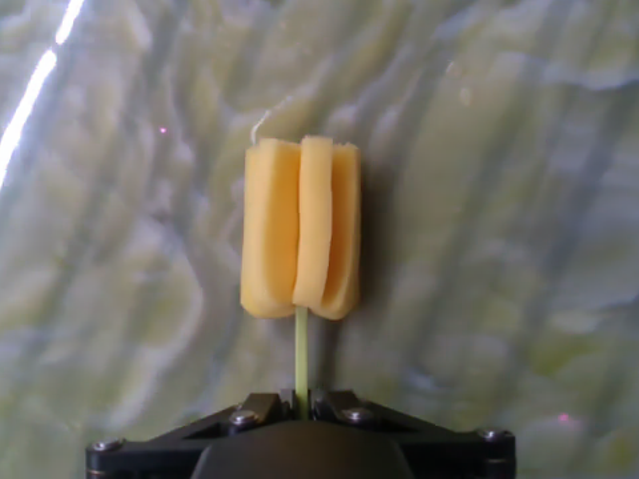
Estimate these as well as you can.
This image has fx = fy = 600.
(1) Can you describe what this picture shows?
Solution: A black gripper is at the thin pale green stick of a yellow-orange object with upright folds, seen against a glossy marbled surface.
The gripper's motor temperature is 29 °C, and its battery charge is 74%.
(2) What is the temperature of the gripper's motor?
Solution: The gripper's motor is at 29 °C.
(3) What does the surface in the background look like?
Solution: It is a shiny surface with a marbled, streaky pattern in muted green and grey tones.
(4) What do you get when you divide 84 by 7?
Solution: It's 12
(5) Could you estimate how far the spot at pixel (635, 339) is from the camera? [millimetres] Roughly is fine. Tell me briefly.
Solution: It's about 256 mm away.
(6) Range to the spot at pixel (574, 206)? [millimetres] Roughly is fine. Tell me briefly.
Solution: Maybe 259 mm.
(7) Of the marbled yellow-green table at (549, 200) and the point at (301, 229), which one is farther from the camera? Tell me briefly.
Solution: The marbled yellow-green table is the farther one.
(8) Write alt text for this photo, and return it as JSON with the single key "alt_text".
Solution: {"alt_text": "A yellow-orange object with folded layers on a thin pale green stick, next to a black gripper above a marbled surface"}
